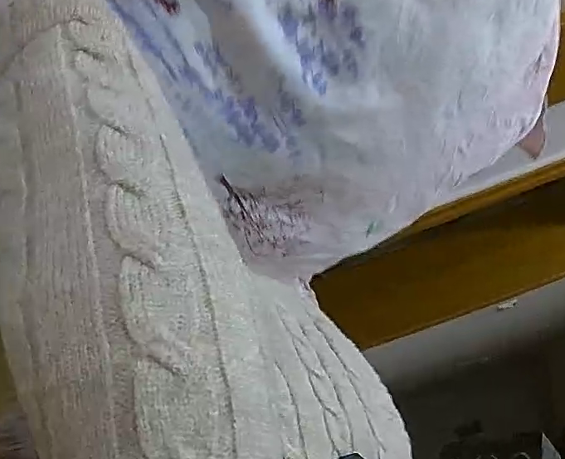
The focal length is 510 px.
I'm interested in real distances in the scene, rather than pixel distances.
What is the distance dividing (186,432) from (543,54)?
0.437m

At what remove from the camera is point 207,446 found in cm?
8.0

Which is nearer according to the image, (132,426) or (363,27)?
(132,426)

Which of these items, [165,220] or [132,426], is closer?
[132,426]

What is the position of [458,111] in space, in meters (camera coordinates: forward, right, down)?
(0.380, 0.139, -0.095)

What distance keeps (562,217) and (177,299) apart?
1.879m

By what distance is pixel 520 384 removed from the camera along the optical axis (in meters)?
2.930

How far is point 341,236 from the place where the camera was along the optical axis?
0.447 metres

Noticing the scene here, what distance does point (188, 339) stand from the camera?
0.089 metres

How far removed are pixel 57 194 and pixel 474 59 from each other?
330mm

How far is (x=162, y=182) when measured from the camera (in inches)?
4.17

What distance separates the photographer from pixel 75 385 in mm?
83

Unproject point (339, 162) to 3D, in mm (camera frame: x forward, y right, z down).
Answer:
(365, 41, -48)

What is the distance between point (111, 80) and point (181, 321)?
0.209ft

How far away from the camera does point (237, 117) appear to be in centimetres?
29.8

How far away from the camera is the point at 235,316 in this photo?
0.097m

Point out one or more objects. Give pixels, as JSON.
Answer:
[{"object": "folded beige cable-knit sweater", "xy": [146, 319]}]

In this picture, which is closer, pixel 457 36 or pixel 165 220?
pixel 165 220
